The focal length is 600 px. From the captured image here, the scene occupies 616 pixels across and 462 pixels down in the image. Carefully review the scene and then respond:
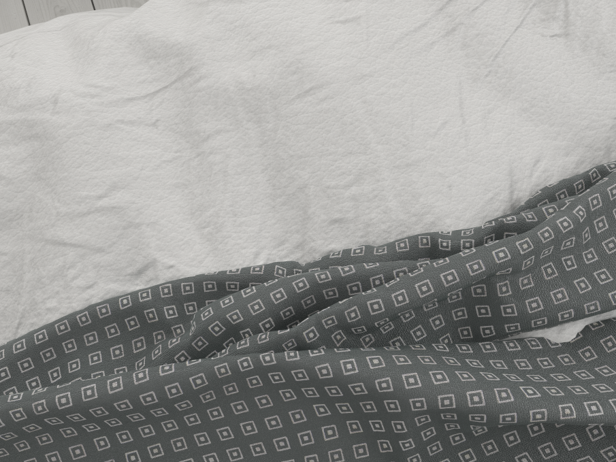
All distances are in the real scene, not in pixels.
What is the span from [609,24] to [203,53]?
1.46ft

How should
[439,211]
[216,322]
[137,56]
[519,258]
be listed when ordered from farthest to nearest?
[137,56], [439,211], [216,322], [519,258]

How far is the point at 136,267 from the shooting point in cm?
62

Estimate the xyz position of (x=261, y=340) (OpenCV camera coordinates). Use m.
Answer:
(-0.04, 0.10, 0.52)

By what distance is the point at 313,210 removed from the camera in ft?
2.03

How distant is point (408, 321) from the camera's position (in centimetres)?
55

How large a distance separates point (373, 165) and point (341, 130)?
2.0 inches

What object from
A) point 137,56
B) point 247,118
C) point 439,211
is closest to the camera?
point 439,211

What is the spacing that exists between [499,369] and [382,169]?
0.22 meters

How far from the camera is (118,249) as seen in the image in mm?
620

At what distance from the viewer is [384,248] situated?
1.90ft

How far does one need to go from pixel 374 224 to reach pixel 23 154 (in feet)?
1.29

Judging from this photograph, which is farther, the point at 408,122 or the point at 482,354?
the point at 408,122

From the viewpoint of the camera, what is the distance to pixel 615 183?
55cm

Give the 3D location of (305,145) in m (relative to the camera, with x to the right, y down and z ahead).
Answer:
(0.00, -0.09, 0.63)

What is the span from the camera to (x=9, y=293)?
0.64 m

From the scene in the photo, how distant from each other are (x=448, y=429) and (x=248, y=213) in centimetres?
28

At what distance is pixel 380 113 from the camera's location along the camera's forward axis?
0.62m

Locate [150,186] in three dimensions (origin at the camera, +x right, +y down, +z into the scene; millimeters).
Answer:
(-167, -47, 639)

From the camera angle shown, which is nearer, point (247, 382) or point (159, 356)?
point (247, 382)

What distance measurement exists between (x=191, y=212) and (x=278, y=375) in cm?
21

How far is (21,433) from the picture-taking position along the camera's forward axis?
524 millimetres
